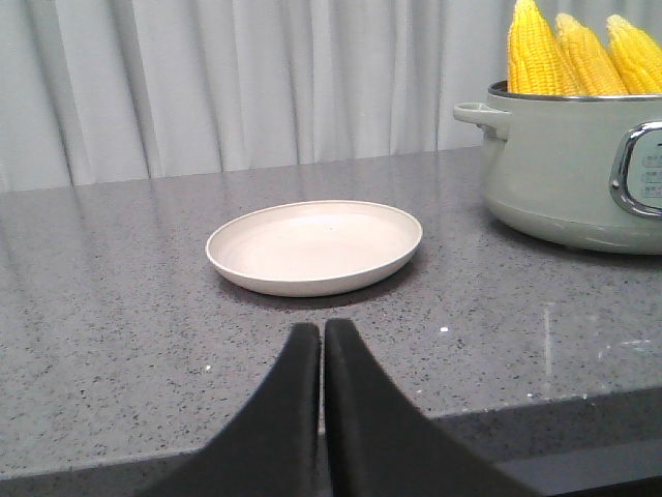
State the lateral offset of the white round ceramic plate at (323, 247) with respect to the gripper tips. -> 0.010m right, approximately.
How far ahead of your fingertips is the white round ceramic plate at (323, 247), counting only the way the gripper faces? -> Something like 0.352m.
